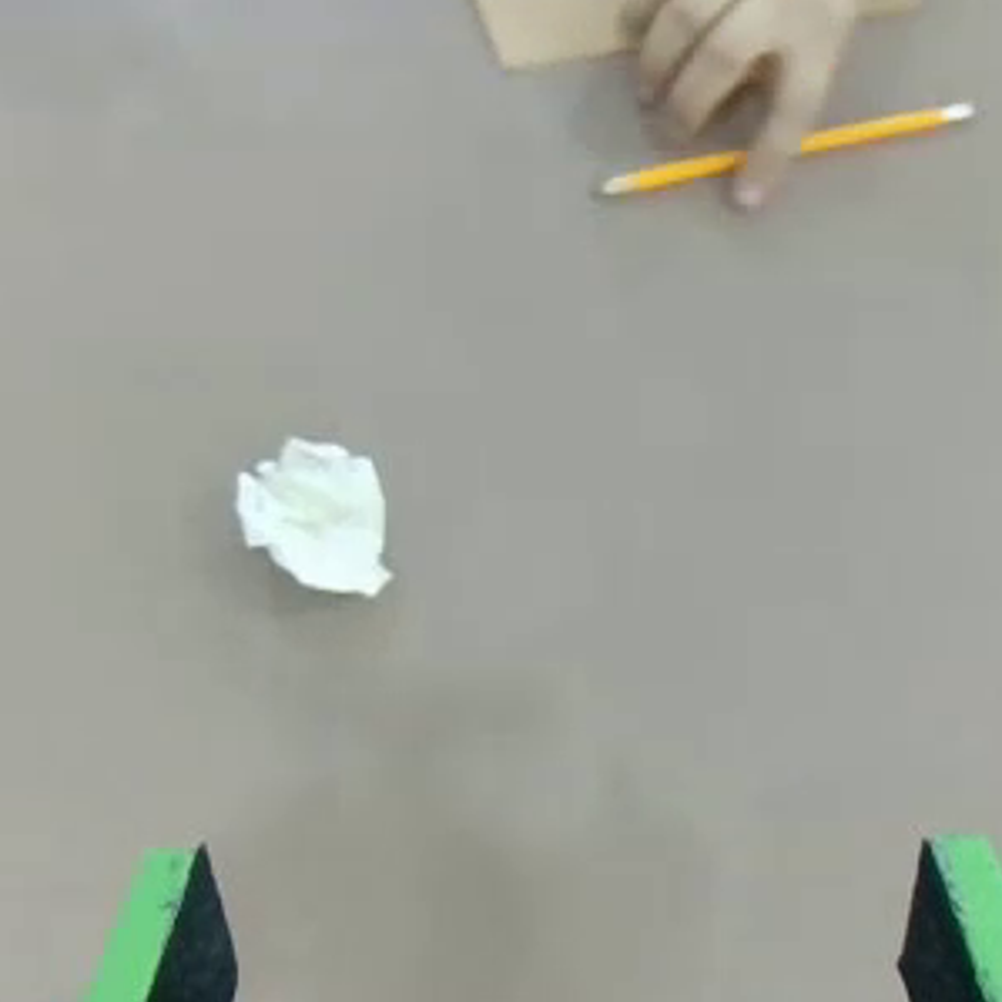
- Is the paper @ <313, 501>'s width under 1.4 in? Reply YES or NO.
- NO
- Which one is less deep in the scene, the paper @ <313, 501> or the yellow pencil?
- the paper
